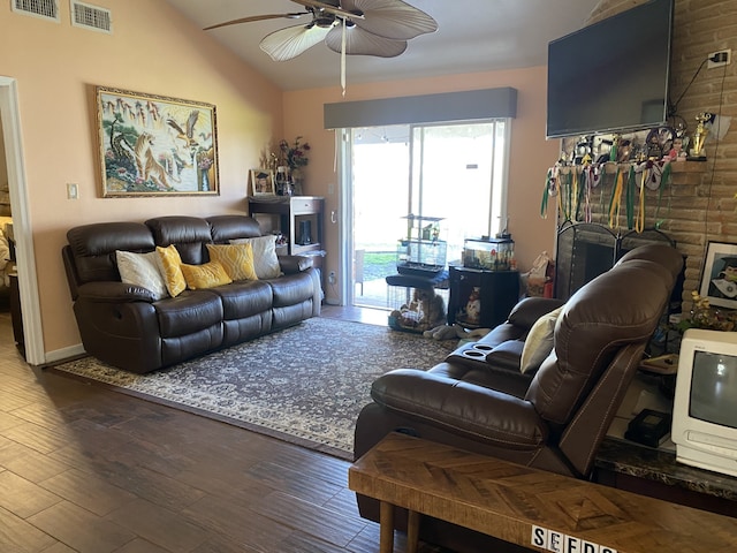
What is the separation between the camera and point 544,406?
1.76 metres

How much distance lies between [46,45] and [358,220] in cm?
336

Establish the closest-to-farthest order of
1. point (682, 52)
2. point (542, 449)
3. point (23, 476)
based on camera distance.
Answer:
point (542, 449) < point (23, 476) < point (682, 52)

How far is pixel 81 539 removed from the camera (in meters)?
2.13

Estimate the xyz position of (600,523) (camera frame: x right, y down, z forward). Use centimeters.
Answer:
(63, 67, 145)

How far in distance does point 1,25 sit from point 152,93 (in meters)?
1.23

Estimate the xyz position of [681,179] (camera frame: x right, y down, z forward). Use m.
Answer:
(1.76, -0.55, 3.02)

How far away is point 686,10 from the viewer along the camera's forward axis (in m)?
3.07

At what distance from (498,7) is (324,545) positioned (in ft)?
12.6

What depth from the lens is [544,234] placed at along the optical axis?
195 inches

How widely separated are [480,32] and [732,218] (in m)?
2.51

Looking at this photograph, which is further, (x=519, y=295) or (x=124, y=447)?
(x=519, y=295)

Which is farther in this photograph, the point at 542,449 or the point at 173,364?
the point at 173,364

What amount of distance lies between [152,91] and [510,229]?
11.5 feet

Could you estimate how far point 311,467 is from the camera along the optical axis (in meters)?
2.69

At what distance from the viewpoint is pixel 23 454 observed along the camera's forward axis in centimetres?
280

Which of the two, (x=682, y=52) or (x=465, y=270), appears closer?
(x=682, y=52)

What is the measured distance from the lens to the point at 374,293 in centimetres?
638

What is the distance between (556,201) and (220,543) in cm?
372

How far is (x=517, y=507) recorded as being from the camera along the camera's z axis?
1.52 meters

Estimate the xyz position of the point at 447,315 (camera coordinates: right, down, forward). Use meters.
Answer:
(0.75, 0.37, 5.14)

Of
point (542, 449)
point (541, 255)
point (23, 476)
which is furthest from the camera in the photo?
point (541, 255)

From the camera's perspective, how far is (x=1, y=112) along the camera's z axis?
3893 millimetres
